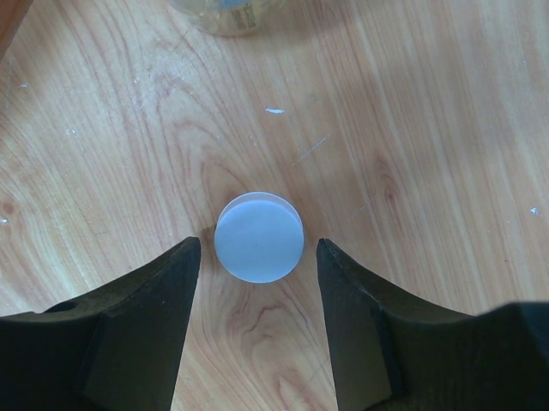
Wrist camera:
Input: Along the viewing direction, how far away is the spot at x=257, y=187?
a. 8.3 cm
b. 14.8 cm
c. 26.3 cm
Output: b.
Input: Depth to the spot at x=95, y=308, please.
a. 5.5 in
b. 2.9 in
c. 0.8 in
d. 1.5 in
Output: b.
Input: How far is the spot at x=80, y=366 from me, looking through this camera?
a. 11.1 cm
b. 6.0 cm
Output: b.
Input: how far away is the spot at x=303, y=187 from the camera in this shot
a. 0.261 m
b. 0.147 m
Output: b.
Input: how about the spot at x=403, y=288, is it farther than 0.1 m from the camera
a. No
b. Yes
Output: b.
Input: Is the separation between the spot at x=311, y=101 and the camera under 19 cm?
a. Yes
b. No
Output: a.
